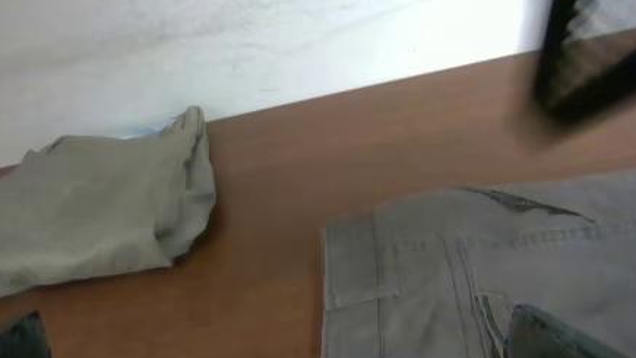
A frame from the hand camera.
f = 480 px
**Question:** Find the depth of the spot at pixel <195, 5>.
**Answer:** Roughly 55.7 cm.

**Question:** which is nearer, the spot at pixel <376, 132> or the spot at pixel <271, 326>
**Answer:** The spot at pixel <271, 326>.

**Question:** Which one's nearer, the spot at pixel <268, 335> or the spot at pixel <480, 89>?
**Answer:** The spot at pixel <268, 335>.

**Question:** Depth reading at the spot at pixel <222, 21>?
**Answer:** Roughly 57.1 cm.

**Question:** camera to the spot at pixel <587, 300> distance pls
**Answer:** Roughly 29.8 cm.

